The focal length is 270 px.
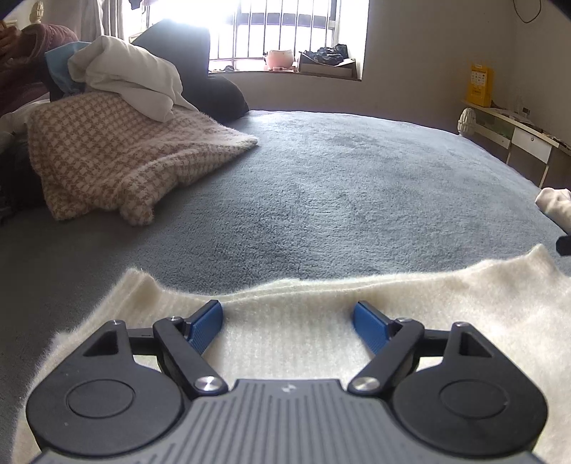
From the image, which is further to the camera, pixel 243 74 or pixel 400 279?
pixel 243 74

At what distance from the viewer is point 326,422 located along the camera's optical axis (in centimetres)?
4.8

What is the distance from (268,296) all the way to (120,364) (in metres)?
0.10

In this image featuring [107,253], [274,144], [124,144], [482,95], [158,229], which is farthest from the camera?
[482,95]

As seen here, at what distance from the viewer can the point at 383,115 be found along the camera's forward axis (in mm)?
1446

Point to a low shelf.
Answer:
[518, 132]

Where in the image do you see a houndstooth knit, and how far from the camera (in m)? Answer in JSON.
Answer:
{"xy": [117, 156], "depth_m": 0.275}

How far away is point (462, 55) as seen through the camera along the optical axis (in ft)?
3.64

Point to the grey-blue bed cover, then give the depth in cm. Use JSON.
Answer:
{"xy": [338, 185], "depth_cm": 32.4}

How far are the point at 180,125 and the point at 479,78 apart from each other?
1.76 m

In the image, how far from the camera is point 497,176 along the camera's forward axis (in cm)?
46.2

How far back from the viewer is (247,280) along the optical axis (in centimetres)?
18.6

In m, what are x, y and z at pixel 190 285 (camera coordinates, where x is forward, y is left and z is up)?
(0.179, 0.068, -0.030)

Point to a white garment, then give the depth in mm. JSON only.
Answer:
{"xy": [128, 74], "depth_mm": 272}

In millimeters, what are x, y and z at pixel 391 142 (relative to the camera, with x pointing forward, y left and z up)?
(542, -237, 232)

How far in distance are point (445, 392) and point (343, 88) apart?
1.67 m

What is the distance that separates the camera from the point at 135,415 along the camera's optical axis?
0.145ft

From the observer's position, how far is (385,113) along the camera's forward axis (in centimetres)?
143.4

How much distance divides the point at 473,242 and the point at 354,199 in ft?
0.48

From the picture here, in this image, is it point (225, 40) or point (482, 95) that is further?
point (225, 40)

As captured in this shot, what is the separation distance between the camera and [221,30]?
5.447ft

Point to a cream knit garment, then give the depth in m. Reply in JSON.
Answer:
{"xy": [292, 342], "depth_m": 0.129}
